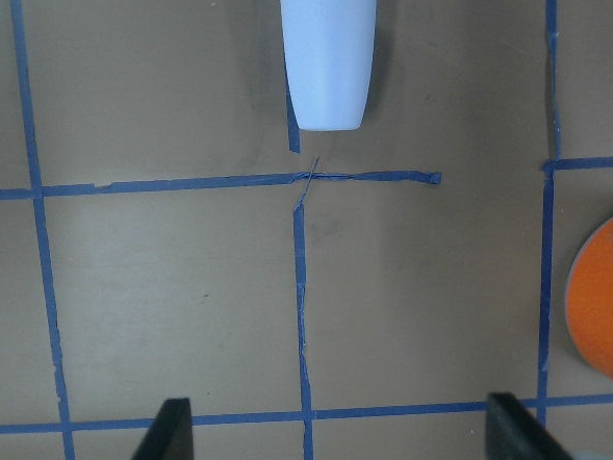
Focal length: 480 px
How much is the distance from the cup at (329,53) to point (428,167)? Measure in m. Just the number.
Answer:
0.145
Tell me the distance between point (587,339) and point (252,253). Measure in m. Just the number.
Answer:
0.315
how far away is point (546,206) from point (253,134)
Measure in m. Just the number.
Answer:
0.286
